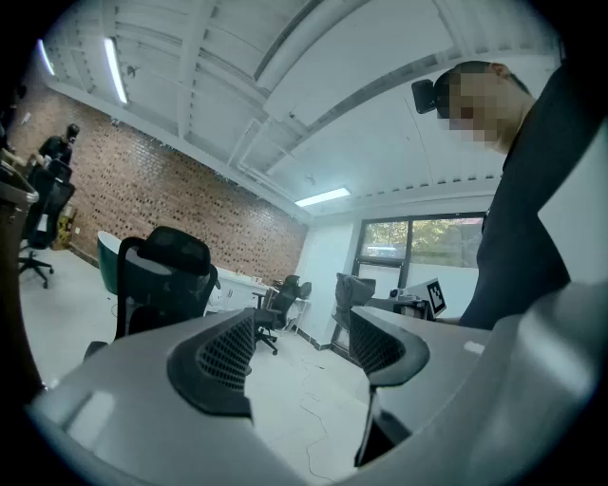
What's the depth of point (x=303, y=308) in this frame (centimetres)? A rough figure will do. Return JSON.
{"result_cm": 289}
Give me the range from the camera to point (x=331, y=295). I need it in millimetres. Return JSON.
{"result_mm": 2623}
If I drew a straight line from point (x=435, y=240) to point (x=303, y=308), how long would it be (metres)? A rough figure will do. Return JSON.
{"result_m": 2.82}
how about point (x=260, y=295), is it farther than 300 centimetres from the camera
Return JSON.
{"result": false}
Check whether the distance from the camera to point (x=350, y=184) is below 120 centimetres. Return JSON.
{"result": false}
